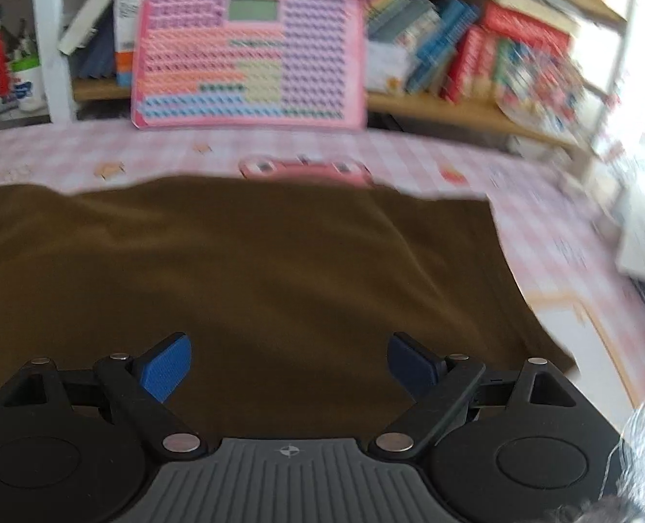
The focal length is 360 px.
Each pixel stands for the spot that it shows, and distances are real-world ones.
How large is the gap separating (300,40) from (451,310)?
0.388 meters

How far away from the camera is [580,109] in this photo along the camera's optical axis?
519 millimetres

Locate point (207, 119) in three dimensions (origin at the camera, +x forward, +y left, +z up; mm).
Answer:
(421, 145, 183)

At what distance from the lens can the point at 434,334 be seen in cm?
21.8

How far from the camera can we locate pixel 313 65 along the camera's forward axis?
1.412 ft

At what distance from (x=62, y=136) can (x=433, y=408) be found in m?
0.533

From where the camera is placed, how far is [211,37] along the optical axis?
1.275ft

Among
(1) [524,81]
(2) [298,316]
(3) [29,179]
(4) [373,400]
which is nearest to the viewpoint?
(4) [373,400]

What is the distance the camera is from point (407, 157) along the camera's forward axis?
1.435 feet

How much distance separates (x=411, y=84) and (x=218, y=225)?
0.447 meters

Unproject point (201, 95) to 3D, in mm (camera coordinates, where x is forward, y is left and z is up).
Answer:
(410, 151, 214)

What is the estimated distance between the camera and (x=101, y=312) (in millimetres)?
184

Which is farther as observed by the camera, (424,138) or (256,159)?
(424,138)

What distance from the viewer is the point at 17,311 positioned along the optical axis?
0.546ft

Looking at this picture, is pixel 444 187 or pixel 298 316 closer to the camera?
pixel 298 316

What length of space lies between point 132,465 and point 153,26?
50.5 centimetres

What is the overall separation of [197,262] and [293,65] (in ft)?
1.091

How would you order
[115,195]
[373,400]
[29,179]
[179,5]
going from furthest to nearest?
1. [179,5]
2. [29,179]
3. [115,195]
4. [373,400]

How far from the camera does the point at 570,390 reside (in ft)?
0.232

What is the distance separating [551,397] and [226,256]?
200 millimetres

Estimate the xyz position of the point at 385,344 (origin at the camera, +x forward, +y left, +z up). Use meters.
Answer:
(0.206, -0.037, -0.048)

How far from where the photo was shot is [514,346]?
0.712 ft

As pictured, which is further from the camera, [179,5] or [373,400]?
[179,5]
